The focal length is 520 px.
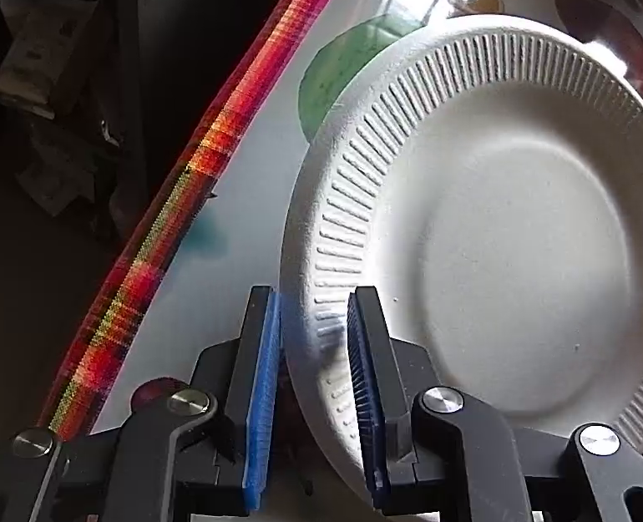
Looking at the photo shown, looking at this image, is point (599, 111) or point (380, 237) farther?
point (599, 111)

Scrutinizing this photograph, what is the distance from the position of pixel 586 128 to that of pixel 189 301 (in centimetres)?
15.0

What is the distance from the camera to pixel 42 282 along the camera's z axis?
0.724 metres

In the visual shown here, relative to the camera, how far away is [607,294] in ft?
0.550

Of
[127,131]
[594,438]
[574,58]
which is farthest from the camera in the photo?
[127,131]

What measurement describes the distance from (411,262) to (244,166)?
0.064 meters

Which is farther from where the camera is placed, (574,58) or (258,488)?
(574,58)

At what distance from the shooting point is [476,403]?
0.270ft

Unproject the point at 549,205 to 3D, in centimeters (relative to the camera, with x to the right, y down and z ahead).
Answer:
(7.9, -1.7, 16.5)

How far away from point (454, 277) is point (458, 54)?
69mm

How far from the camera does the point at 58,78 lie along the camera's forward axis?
40.0cm

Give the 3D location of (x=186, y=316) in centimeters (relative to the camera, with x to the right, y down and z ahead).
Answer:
(-3.9, 1.7, 14.7)

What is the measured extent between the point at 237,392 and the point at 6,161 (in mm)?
876

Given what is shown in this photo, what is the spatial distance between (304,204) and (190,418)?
2.59 inches

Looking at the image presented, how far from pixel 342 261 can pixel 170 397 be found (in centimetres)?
6.5

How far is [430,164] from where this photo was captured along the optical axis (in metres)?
0.150

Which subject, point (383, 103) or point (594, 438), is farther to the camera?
point (383, 103)

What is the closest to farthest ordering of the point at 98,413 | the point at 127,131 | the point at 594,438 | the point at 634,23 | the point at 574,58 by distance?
1. the point at 594,438
2. the point at 98,413
3. the point at 574,58
4. the point at 634,23
5. the point at 127,131

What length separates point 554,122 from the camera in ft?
0.541

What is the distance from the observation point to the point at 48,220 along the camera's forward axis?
75.2 cm

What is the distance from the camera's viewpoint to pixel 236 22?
43.0 cm

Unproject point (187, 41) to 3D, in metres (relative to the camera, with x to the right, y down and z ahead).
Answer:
(-0.102, -0.164, 0.354)

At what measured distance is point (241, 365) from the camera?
9.3 centimetres
